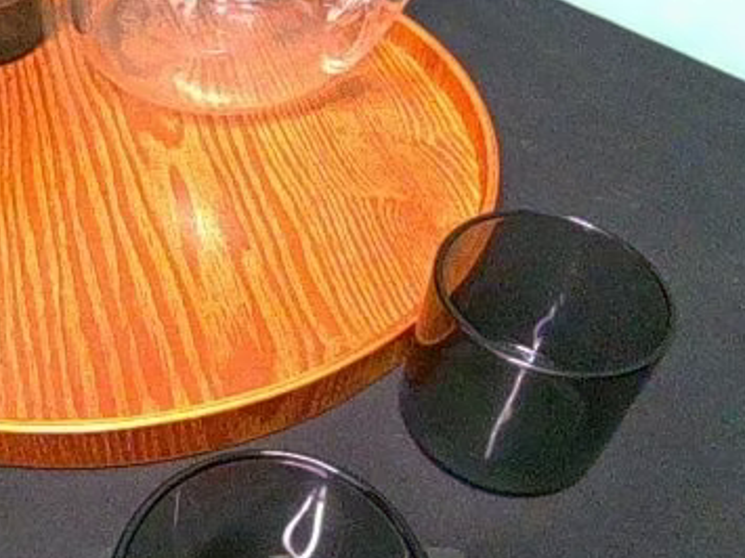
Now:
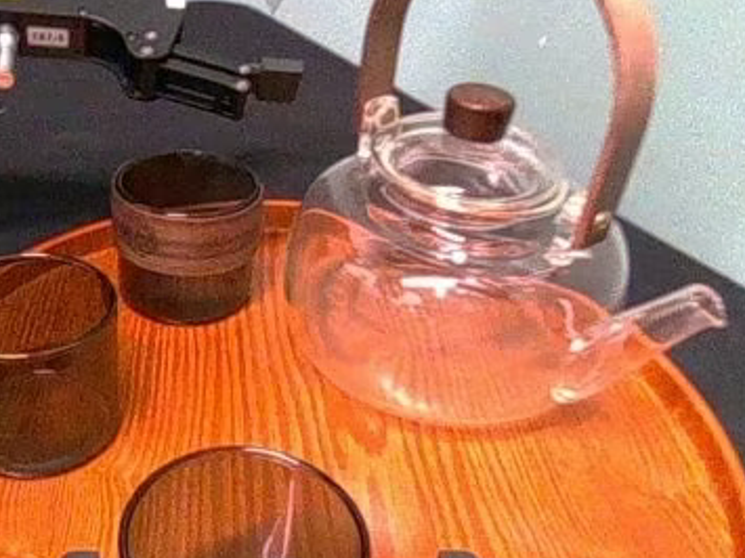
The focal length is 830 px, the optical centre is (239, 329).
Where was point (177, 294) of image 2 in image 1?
out of view
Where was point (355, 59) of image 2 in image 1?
out of view
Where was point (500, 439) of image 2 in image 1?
[285, 119]
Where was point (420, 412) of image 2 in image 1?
[212, 104]
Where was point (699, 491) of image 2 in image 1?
[454, 134]
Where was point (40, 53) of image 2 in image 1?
out of view
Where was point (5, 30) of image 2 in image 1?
out of view
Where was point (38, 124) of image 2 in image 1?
out of view
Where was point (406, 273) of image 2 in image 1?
out of view
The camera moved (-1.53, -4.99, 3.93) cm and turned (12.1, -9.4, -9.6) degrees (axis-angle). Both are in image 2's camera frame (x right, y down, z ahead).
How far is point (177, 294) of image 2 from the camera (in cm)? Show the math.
Match in image 1: out of view, so can't triangulate
Depth ≈ 38.0 cm
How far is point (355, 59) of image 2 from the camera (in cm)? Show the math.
Match in image 1: out of view, so can't triangulate
Depth ≈ 74.5 cm
